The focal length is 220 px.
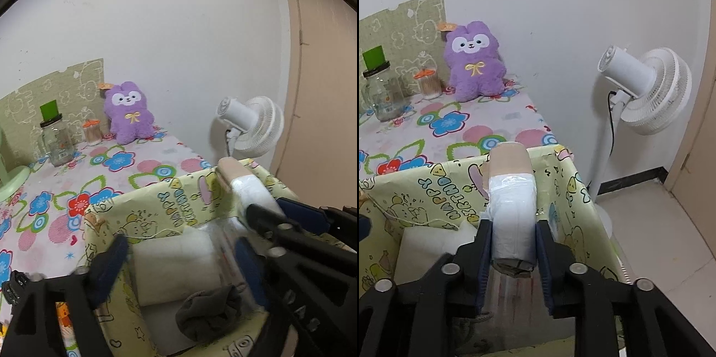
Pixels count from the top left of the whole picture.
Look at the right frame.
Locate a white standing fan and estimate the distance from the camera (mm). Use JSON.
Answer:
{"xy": [646, 91], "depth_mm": 539}

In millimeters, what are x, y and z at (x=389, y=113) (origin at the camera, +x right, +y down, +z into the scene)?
(-350, -157, 426)

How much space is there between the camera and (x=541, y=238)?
4.08 inches

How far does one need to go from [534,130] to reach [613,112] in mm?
361

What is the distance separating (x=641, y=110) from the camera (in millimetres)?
555

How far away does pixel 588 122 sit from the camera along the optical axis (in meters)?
0.813

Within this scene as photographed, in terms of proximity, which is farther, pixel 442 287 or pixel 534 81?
pixel 534 81

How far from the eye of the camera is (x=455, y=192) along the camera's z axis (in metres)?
0.179

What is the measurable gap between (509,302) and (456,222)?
92 mm

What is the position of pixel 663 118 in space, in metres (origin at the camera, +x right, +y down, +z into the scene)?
(0.337, -0.154, 0.498)

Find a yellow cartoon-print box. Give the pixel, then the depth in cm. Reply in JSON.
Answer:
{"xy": [429, 184], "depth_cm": 16.6}

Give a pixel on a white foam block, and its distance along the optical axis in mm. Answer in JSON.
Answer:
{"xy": [432, 241], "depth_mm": 183}

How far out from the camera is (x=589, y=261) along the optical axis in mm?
129

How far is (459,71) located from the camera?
0.438 m

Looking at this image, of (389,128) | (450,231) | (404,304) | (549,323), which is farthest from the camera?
(389,128)

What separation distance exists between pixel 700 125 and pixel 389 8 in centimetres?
131.3

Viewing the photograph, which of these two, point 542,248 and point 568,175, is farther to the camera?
point 568,175

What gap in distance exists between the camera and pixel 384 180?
0.504 feet

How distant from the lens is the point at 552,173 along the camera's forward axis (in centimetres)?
19.0

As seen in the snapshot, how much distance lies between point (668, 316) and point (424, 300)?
0.082m
